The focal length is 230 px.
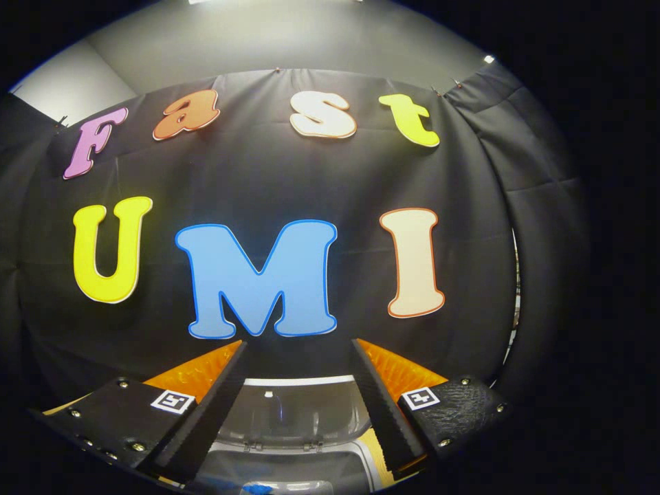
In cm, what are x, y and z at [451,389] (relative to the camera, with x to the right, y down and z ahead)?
(5.6, 6.8, 6.5)

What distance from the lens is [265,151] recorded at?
1.439 ft

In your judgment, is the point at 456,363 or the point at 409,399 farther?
the point at 456,363

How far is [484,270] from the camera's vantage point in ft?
1.723

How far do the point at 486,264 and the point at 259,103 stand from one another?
81.5cm

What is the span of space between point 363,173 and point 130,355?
0.774 m

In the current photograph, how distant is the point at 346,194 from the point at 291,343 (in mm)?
378

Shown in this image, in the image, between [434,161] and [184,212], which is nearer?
[184,212]

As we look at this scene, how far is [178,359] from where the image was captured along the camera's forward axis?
0.343 meters

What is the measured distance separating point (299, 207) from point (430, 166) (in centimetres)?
39.5

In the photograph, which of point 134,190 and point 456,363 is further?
point 456,363

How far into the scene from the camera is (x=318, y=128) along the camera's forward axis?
468 millimetres

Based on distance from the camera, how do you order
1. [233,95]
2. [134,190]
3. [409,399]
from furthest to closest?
[233,95]
[134,190]
[409,399]

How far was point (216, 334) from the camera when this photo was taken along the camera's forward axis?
375 millimetres

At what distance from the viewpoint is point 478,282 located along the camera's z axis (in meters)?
0.518

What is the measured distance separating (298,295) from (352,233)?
18.3 cm

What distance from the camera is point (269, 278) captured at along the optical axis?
16.20 inches

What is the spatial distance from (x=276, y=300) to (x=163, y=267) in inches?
10.11

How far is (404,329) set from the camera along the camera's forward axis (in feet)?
1.523

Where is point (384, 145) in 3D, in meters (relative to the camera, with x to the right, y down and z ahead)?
(0.150, -0.299, 0.503)

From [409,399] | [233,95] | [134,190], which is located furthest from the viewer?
[233,95]

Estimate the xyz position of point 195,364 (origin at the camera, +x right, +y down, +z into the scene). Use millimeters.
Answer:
(-74, 76, 91)

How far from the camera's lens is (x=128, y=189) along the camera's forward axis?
1.152 ft
